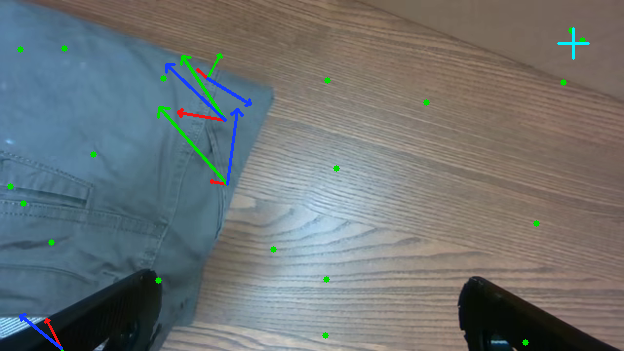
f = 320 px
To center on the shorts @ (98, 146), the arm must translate left.
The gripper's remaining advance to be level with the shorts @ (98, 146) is 16.9 centimetres.
